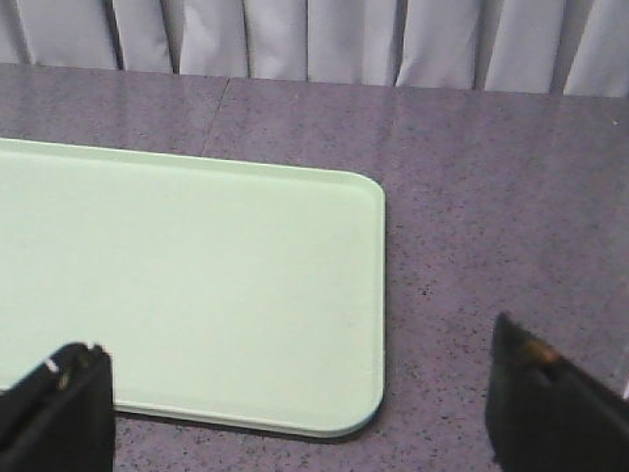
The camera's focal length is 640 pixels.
distance camera to the spot at pixel (x=74, y=327) - 15.6 inches
distance camera to the spot at pixel (x=516, y=226) - 20.7 inches
distance camera to the spot at pixel (x=209, y=435) - 13.7 inches
